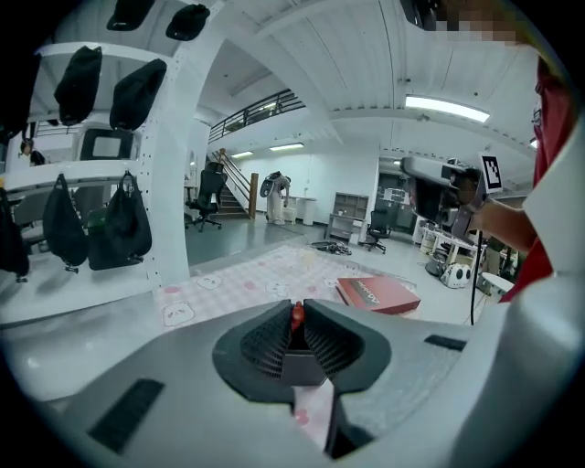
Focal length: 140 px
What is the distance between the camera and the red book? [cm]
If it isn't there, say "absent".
Around 38 centimetres
